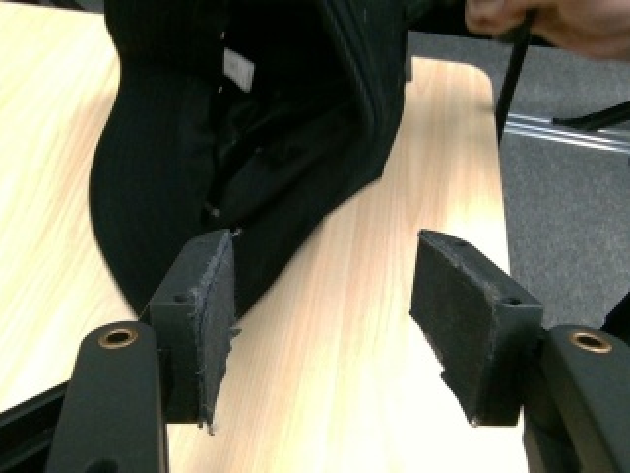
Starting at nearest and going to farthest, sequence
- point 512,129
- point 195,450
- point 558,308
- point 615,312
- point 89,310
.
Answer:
point 195,450
point 89,310
point 615,312
point 558,308
point 512,129

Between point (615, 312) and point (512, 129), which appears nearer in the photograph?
point (615, 312)

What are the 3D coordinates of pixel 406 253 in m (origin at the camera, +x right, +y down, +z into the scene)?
(0.062, 0.011, 0.297)

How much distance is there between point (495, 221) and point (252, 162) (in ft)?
0.59

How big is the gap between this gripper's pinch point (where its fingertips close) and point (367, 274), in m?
0.17

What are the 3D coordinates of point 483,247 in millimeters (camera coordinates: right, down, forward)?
(117, 8, 306)

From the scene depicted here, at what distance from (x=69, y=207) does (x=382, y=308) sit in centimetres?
22.7

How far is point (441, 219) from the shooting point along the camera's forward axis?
1.037ft

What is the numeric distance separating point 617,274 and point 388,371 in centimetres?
115.6

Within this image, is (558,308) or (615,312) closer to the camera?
(615,312)

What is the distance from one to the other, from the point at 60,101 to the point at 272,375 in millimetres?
294

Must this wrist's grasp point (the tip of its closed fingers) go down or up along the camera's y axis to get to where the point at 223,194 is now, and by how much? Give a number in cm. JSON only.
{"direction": "up", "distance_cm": 3.7}

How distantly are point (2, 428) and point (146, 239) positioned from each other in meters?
0.22

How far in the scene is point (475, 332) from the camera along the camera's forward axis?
81 millimetres

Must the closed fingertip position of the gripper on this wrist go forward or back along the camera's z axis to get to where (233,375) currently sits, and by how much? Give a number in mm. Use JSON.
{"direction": "forward", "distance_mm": 127}

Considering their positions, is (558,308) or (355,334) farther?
(558,308)

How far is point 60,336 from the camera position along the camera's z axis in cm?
24.3

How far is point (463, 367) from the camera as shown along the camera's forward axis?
85mm

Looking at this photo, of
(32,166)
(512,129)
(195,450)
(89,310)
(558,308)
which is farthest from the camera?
(512,129)

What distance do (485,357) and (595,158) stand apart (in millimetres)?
1564

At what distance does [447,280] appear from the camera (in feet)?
0.30

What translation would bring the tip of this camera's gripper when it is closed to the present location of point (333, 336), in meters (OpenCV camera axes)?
(0.009, 0.053, 0.146)

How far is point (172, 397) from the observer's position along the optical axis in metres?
0.08

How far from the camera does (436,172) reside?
341mm

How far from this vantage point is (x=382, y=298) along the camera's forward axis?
0.907ft

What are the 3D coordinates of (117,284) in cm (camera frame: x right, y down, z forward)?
(-12.5, 3.0, 26.2)

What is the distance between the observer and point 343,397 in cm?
24.1
